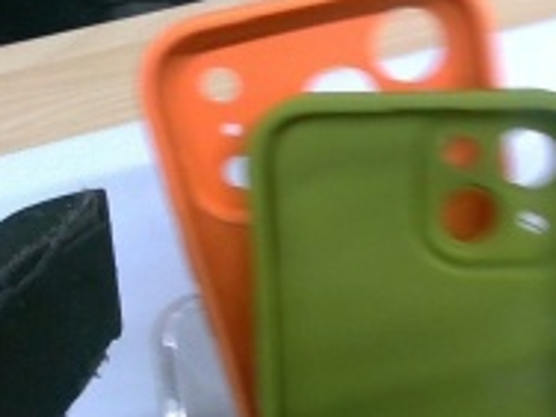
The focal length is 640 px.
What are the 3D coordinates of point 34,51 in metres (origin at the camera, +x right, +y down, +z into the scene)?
(-0.126, -0.083, 0.354)

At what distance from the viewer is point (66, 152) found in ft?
0.97

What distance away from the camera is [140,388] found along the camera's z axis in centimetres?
23.5

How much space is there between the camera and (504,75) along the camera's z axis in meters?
0.28

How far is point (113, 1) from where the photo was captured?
4.692 ft

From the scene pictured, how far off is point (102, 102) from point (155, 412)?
16.3cm

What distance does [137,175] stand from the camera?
28.3cm

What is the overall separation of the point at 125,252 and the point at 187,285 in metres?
0.03

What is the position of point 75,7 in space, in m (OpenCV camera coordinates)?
(-0.389, -0.394, 1.298)

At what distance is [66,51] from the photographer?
0.35m

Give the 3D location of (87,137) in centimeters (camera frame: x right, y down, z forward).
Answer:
(-8.3, -3.2, 29.9)

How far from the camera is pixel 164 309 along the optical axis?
0.25 m

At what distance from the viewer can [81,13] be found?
1311 millimetres

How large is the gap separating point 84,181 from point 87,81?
7.4cm

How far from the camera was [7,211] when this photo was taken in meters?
0.28
